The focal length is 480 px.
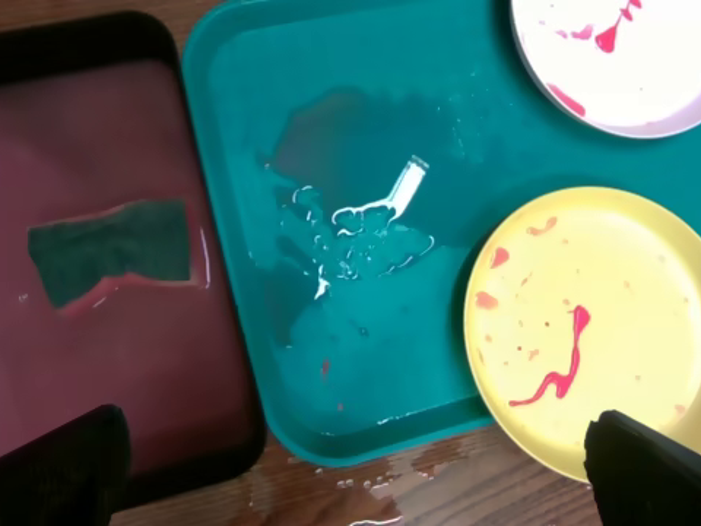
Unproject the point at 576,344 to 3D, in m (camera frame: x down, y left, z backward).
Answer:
(0.054, -0.150, -0.310)

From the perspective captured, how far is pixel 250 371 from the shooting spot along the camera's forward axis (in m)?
0.289

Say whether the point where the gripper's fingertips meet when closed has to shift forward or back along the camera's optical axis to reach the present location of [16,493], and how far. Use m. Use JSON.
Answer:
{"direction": "back", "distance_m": 0.028}

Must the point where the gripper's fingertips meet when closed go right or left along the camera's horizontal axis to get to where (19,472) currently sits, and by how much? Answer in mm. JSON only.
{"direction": "left", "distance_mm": 48}

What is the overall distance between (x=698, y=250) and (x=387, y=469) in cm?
25.5

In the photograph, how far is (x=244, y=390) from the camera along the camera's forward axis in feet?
0.972

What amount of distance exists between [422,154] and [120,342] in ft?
0.749

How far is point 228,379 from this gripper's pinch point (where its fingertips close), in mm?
218

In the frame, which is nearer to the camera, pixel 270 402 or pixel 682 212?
pixel 270 402

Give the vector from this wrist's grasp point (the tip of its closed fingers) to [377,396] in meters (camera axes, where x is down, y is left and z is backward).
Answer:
(0.052, -0.017, -0.211)

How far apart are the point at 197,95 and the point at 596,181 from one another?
280mm

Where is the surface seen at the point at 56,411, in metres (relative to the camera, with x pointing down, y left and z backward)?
(0.089, 0.176, -0.284)

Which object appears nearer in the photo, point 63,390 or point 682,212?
point 63,390

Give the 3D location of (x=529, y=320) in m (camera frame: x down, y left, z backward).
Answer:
(0.038, -0.118, -0.310)

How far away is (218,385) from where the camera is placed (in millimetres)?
295

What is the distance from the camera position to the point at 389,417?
1.004ft

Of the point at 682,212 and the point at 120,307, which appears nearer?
the point at 120,307

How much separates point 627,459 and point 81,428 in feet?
0.310

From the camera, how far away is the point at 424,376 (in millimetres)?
310

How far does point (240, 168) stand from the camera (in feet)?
1.018

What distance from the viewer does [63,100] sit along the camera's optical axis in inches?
11.82

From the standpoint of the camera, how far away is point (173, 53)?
11.46 inches

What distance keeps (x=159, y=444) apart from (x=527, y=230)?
0.273 m

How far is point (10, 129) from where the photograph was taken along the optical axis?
0.296m

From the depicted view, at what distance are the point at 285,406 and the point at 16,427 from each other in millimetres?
158
